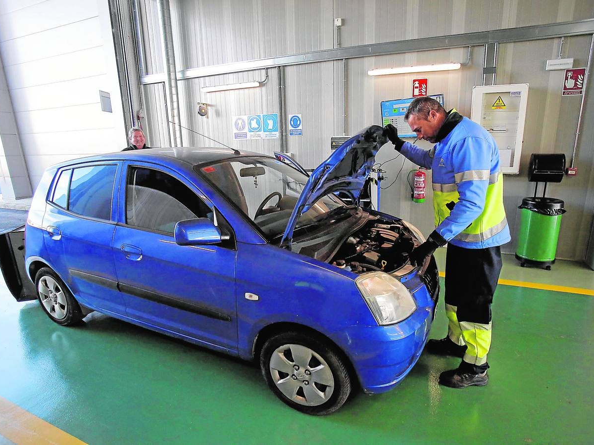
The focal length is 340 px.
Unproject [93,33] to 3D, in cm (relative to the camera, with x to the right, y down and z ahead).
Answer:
(-430, -400, 734)

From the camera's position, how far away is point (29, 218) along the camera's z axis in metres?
2.99

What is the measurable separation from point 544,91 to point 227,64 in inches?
189

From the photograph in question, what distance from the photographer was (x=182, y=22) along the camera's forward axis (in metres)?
6.18

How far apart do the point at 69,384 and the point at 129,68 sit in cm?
636

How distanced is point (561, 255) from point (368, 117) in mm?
3280

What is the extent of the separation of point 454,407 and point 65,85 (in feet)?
33.1

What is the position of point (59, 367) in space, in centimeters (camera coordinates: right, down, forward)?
(-173, 106, 254)

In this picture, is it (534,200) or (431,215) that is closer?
(534,200)

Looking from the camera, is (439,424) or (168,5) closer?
(439,424)

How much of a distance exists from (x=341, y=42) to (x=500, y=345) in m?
4.46

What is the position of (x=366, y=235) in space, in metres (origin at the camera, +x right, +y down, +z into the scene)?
(0.51, 0.09, 2.46)

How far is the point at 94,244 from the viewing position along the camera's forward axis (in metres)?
2.50

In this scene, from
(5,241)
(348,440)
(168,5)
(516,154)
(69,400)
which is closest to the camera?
(348,440)

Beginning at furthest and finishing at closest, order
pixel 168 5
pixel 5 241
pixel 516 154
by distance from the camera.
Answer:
pixel 168 5, pixel 516 154, pixel 5 241

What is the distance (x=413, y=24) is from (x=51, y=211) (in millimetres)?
4740

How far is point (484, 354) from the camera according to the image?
6.93 ft

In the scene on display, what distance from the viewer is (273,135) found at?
5820mm

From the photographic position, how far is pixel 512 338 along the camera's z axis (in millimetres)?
2633

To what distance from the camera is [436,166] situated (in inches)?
82.7

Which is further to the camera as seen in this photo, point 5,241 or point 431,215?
point 431,215

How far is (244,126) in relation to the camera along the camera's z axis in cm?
607

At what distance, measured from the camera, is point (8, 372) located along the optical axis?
8.35ft
